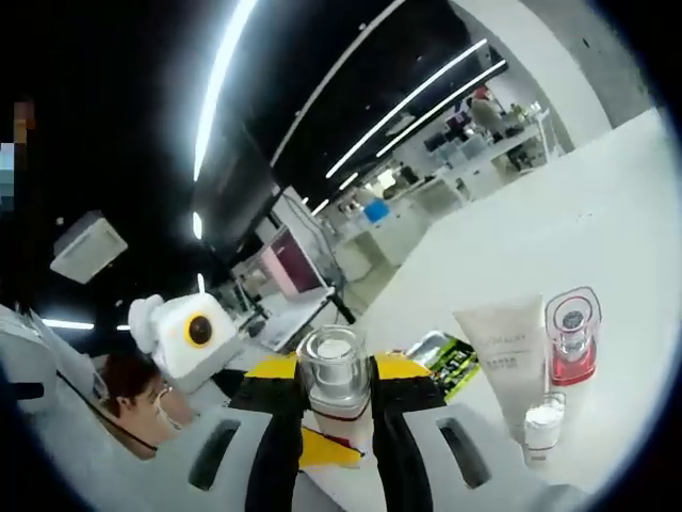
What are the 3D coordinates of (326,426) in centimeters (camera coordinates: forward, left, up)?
(9.8, 0.6, -9.2)

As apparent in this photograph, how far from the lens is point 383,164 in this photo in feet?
15.687

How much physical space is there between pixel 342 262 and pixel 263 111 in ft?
8.905

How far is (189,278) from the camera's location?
11.937 feet

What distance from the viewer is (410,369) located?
88 mm

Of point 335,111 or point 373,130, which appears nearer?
point 335,111

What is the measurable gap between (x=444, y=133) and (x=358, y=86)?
2.251 metres

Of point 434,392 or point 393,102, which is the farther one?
point 393,102

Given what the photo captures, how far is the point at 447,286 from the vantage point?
520mm

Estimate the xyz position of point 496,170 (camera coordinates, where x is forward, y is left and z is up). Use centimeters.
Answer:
(166.6, -152.3, 83.6)

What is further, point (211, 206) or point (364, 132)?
point (364, 132)

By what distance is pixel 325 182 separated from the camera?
4.910 m

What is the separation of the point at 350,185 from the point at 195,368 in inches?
199.22

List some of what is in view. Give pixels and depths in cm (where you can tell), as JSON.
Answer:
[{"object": "clear cap", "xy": [334, 361]}, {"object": "white tube", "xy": [509, 352], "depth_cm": 10.3}, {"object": "small white-capped bottle", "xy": [542, 422]}]

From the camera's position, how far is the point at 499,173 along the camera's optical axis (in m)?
1.693

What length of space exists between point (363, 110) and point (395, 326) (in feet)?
13.981

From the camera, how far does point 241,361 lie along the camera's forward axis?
0.557 ft

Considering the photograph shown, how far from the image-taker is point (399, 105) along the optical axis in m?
3.773
